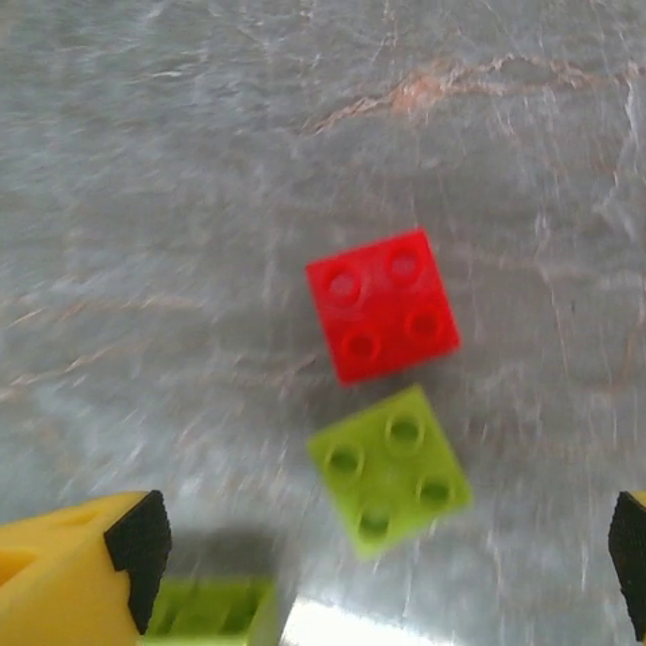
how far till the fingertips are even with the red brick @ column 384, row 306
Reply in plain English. Measured along the approach axis, the fingertips are short of the red brick @ column 384, row 306 by 5 centimetres.
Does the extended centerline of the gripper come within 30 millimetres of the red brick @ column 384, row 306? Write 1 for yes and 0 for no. 1
